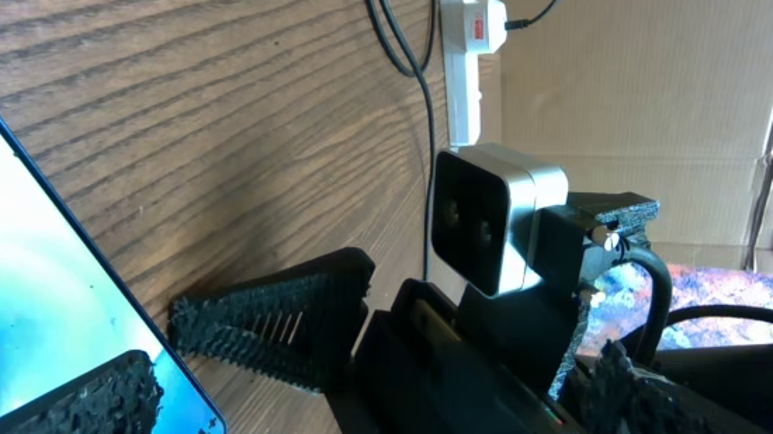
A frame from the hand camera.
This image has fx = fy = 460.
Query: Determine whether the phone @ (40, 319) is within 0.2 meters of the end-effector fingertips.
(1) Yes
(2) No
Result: (1)
